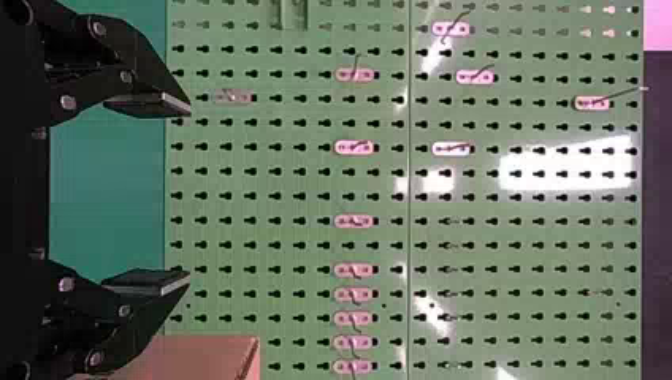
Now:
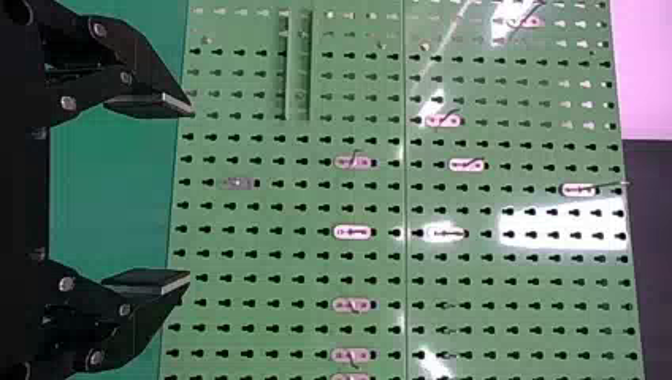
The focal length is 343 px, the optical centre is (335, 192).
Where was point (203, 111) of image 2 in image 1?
[193, 21]
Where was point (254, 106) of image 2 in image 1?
[247, 14]
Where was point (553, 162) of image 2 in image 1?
[567, 73]
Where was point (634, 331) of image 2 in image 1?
[635, 245]
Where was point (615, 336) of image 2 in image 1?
[616, 250]
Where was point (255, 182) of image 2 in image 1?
[252, 97]
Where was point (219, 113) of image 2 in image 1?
[210, 22]
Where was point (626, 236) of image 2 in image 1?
[637, 151]
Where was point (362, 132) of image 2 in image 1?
[363, 42]
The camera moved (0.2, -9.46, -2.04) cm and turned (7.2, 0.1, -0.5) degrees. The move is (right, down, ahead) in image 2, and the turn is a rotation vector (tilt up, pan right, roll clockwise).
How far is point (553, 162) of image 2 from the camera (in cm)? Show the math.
Same point in image 1: (567, 73)
Lens distortion: small
Without the rotation = (567, 73) rotated by (-7.2, -0.1, 0.5) degrees = (559, 122)
Disparity in y = 122 - 162 = -40 px
Pixels from centre = 122 - 192 = -70 px
Depth = (focal length * move down - pixels from centre * move ahead) / disparity = (343 * (-9.46) - (-70) * (-2.04)) / (-40) = (-3244.78 - 142.8) / (-40) = -3387.58 / (-40) = 84.7 cm
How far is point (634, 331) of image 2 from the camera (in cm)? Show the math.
Same point in image 1: (635, 245)
Lens distortion: small
Without the rotation = (635, 245) rotated by (-7.2, -0.1, 0.5) degrees = (642, 293)
Disparity in y = 293 - 331 = -38 px
Pixels from centre = 293 - 192 = 101 px
Depth = (focal length * move down - pixels from centre * move ahead) / disparity = (343 * (-9.46) - 101 * (-2.04)) / (-38) = (-3244.78 - (-206.04)) / (-38) = -3038.74 / (-38) = 80.0 cm
